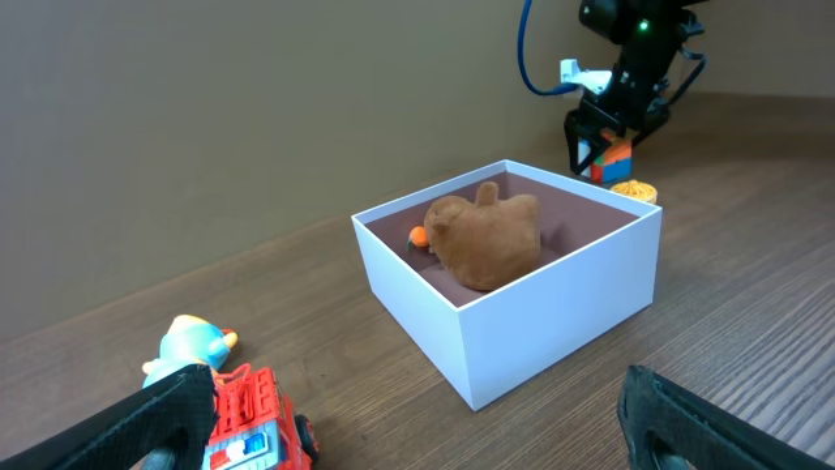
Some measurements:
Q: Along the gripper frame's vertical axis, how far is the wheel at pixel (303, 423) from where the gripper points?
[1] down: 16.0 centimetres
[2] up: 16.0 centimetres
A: [1] down: 16.0 centimetres
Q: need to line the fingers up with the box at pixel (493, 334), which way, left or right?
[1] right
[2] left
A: [1] right
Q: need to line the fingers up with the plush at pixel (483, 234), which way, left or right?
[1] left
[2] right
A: [2] right
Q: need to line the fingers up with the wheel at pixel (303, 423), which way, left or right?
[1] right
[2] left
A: [2] left
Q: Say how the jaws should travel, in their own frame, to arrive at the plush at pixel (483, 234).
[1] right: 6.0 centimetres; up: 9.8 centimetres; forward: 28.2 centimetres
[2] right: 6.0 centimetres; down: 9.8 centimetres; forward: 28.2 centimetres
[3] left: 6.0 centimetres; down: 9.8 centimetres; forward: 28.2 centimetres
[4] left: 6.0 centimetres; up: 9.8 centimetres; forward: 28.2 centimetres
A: [2] right: 6.0 centimetres; down: 9.8 centimetres; forward: 28.2 centimetres
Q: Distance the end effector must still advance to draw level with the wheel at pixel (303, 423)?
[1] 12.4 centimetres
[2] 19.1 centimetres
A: [1] 12.4 centimetres
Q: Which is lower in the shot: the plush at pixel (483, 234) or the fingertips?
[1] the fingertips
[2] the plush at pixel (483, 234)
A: [1] the fingertips
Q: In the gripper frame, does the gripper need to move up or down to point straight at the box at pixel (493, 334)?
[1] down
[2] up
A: [1] down
